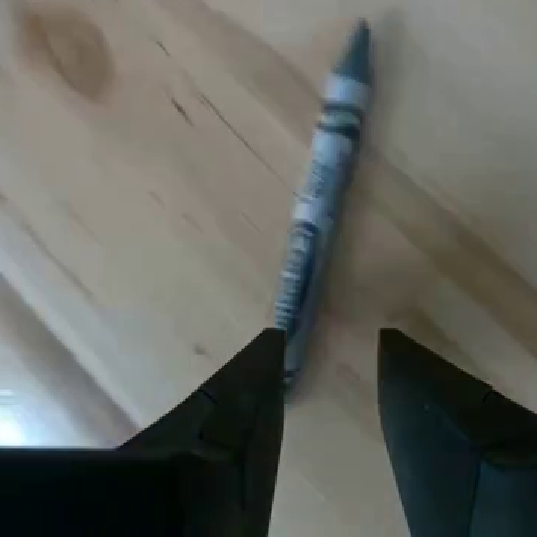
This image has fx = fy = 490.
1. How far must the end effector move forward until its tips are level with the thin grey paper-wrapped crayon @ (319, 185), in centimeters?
Roughly 1.2 cm ahead of the tips.
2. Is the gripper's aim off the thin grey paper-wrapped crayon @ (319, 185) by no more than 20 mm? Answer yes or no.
No
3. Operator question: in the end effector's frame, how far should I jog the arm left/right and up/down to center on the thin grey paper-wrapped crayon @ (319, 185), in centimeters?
Shift 0.4 cm left and 3.6 cm up.
